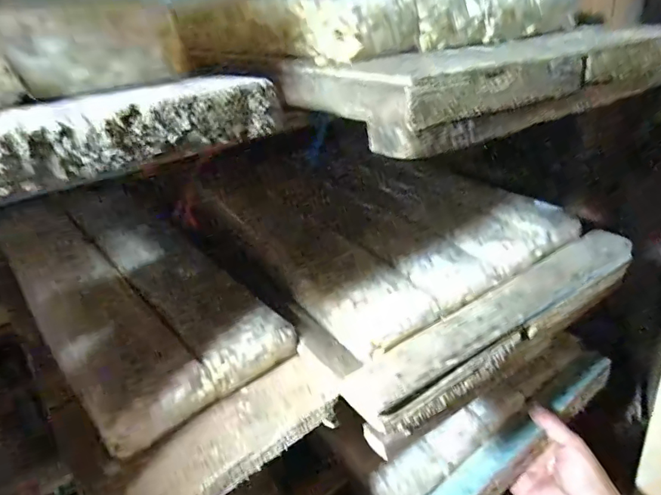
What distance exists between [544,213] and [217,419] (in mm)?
326

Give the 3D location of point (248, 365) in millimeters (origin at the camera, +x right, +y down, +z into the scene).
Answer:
(-56, 83, 336)

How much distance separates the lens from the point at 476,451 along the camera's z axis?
45.4 centimetres

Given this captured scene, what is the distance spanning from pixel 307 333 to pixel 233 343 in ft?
0.186

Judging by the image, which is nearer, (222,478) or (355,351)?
(222,478)

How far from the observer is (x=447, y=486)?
43.3cm

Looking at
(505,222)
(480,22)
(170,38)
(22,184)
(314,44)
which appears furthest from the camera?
(505,222)

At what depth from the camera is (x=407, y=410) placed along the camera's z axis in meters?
0.292

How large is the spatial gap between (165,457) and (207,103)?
0.221m

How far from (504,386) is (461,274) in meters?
0.216

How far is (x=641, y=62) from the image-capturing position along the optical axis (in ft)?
0.987

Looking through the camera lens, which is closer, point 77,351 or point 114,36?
point 114,36

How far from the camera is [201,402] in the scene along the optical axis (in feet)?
1.045

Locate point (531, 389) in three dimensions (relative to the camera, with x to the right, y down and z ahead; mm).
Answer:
(229, 162, 499)

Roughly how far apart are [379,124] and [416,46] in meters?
0.104

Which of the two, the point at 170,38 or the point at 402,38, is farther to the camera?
the point at 402,38

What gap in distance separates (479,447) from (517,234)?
0.745ft

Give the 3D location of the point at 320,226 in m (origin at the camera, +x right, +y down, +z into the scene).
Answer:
(-0.007, -0.019, 0.423)

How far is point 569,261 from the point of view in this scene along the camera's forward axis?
1.219 ft

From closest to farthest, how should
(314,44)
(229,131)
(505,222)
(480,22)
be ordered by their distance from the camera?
(229,131) < (314,44) < (480,22) < (505,222)

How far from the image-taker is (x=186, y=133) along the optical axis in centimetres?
19.4

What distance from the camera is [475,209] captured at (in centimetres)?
44.0

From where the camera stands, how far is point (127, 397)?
306 millimetres
